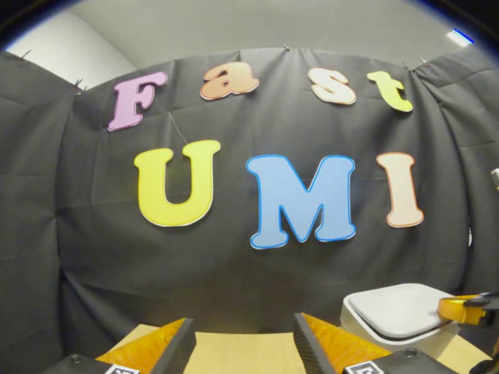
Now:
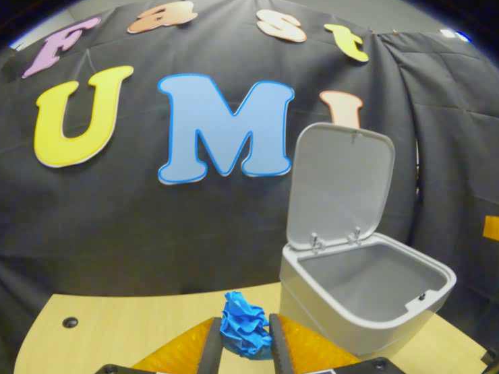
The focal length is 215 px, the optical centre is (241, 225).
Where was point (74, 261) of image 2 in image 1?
[169, 300]
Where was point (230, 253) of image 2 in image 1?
[303, 303]
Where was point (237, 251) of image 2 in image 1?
[309, 301]
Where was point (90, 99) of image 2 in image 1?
[187, 170]
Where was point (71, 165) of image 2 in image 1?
[176, 226]
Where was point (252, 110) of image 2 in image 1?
[322, 186]
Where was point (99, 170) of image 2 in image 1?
[200, 233]
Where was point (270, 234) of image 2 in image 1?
[336, 288]
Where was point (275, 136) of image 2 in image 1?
[341, 206]
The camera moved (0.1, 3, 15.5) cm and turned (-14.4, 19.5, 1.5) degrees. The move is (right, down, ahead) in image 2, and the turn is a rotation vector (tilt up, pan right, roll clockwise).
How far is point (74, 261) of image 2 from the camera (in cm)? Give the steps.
Same point in image 1: (169, 300)
Lens distortion: too large to triangulate
Estimated depth ≈ 49.7 cm
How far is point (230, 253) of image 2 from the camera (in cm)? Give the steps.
Same point in image 1: (303, 303)
Lens distortion: too large to triangulate
Estimated depth ≈ 64.5 cm
